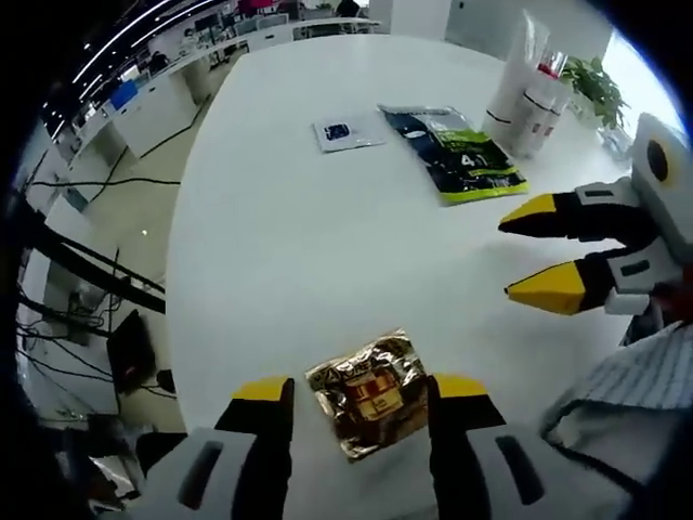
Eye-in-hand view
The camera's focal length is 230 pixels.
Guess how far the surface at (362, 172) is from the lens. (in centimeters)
Roughly 18.0 centimetres.
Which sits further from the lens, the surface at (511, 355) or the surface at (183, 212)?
The surface at (183, 212).
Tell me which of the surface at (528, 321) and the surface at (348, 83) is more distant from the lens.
The surface at (348, 83).
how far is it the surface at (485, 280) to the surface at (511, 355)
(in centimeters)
Roughly 5.7 centimetres.
